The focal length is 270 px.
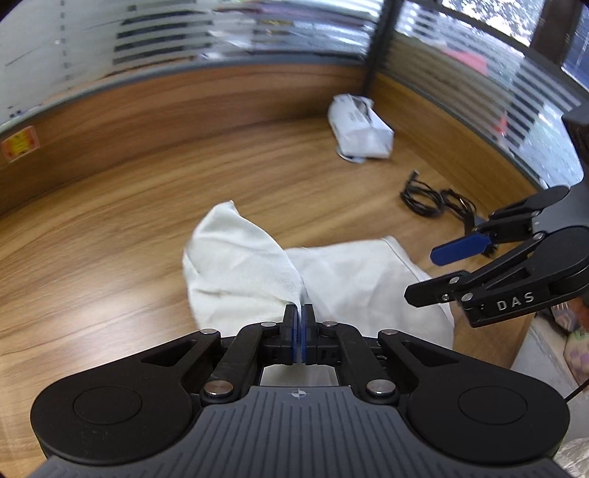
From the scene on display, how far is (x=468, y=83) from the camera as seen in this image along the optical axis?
39.1 cm

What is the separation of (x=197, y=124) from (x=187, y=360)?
1.496ft

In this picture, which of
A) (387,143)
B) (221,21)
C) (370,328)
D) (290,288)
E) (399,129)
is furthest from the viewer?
(399,129)

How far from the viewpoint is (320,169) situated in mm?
445

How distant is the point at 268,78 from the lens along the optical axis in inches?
17.41

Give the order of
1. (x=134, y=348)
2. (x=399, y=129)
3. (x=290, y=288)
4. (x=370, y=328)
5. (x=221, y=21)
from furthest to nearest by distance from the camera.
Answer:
(x=399, y=129)
(x=221, y=21)
(x=370, y=328)
(x=134, y=348)
(x=290, y=288)

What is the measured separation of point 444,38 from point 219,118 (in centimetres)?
47.6

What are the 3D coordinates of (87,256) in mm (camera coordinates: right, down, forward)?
(-254, 18, 257)

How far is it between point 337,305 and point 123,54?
0.452 m

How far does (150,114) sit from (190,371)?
43.6 centimetres

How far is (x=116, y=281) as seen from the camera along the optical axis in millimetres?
249

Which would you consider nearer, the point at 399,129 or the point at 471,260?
the point at 471,260

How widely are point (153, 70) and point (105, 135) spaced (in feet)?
0.414

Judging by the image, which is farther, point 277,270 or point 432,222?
point 432,222

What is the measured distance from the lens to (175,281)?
10.54 inches

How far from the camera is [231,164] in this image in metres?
0.413

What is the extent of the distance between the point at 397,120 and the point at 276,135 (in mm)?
282

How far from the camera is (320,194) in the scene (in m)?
0.401

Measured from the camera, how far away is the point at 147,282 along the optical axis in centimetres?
25.9

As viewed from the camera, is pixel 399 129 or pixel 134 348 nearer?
pixel 134 348

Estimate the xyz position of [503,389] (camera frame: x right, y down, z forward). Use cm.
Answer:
(5.3, 3.8, 4.8)

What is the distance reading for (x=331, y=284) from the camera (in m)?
0.276

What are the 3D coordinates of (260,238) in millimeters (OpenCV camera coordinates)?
(-26, -2, 183)
